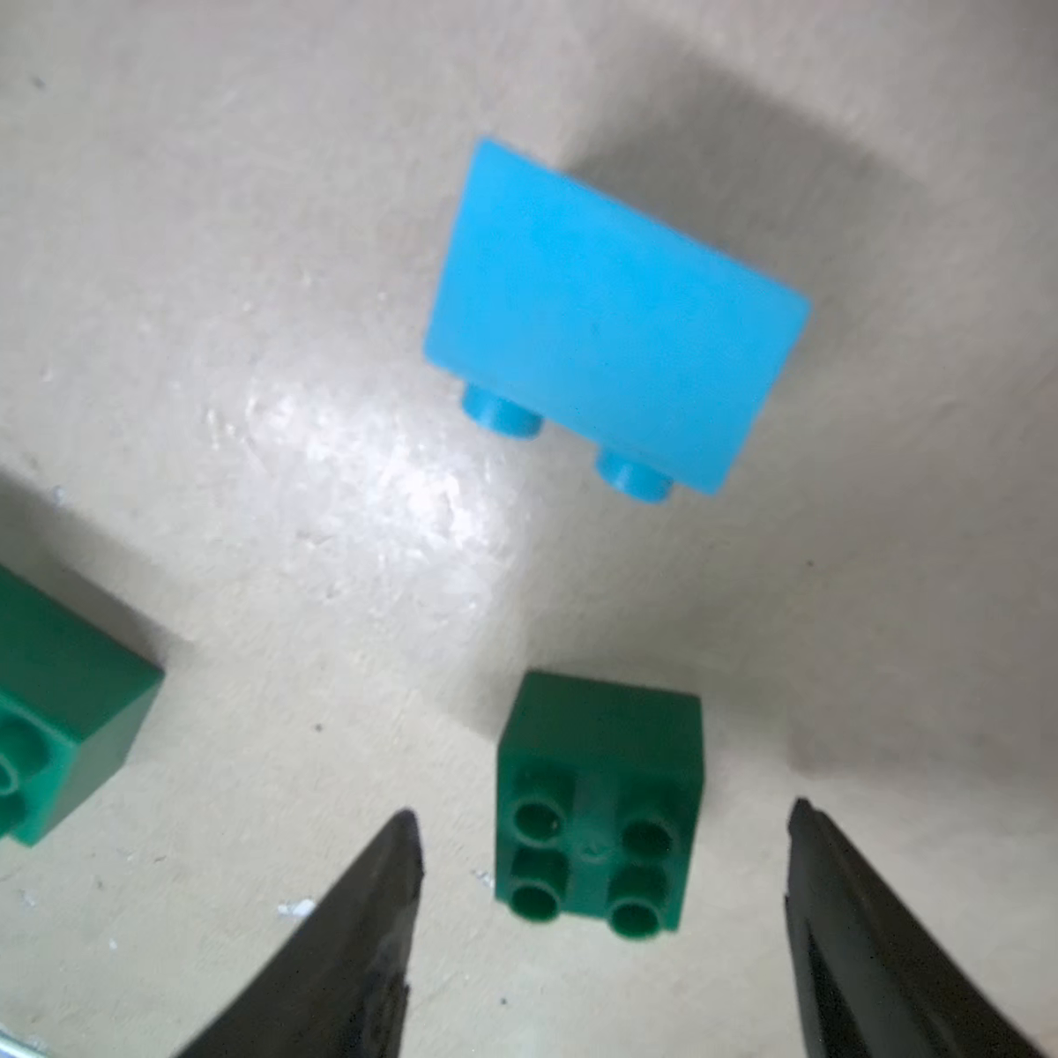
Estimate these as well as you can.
Edge to edge, how wide is the dark green lego brick seen at (602,747)?
Options: 45 millimetres | 66 millimetres | 31 millimetres
Answer: 31 millimetres
